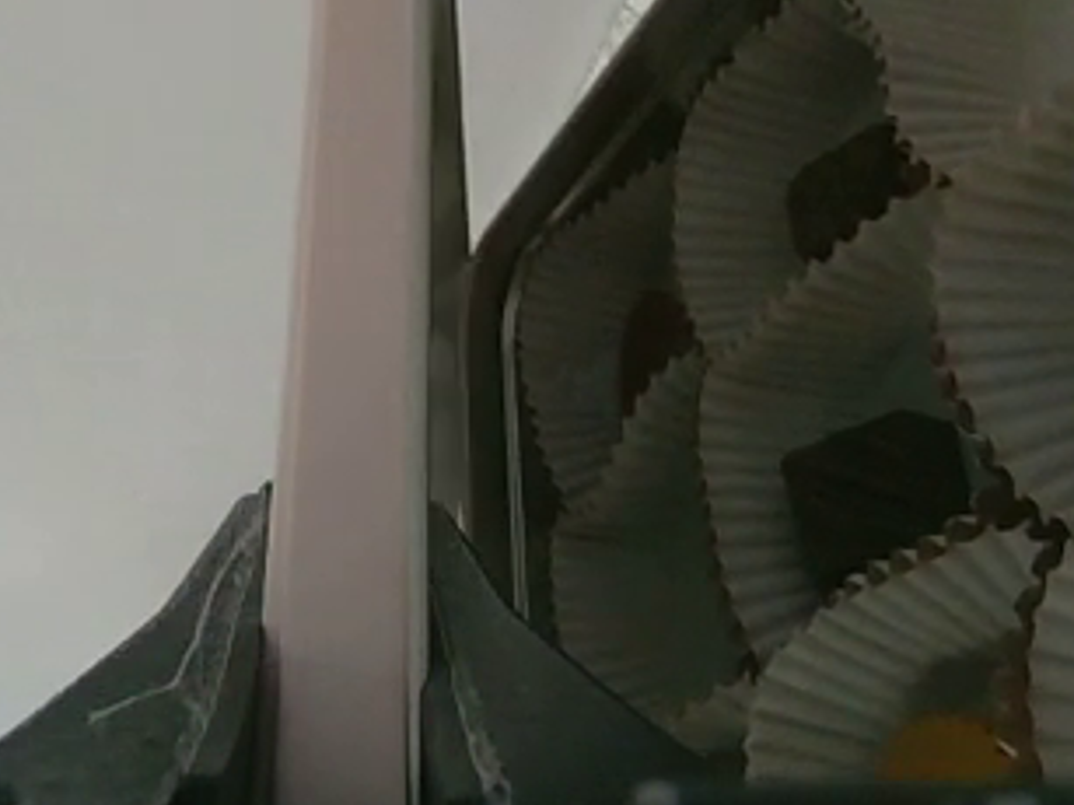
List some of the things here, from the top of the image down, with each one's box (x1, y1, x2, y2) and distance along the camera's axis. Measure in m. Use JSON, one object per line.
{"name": "dark chocolate candy", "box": [787, 122, 927, 262], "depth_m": 0.231}
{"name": "white paper candy cup", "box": [518, 161, 679, 504], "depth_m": 0.307}
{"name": "white paper candy cup", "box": [700, 192, 952, 662], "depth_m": 0.221}
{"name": "dark chocolate candy", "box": [616, 287, 696, 413], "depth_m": 0.286}
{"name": "white paper candy cup", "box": [553, 357, 745, 718], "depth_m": 0.279}
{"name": "dark chocolate candy", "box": [780, 410, 973, 595], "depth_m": 0.215}
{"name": "white paper candy cup", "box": [745, 528, 1043, 780], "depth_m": 0.210}

